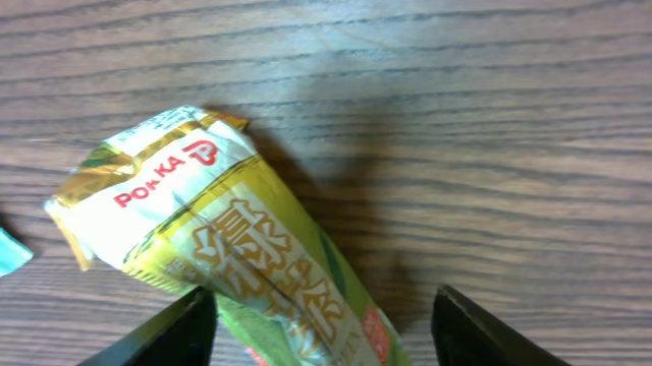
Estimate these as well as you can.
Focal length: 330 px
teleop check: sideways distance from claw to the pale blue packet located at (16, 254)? 13.3 cm to the left to line up with the pale blue packet located at (16, 254).
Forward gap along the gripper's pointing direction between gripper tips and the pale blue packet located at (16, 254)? Looks like 4.3 cm.
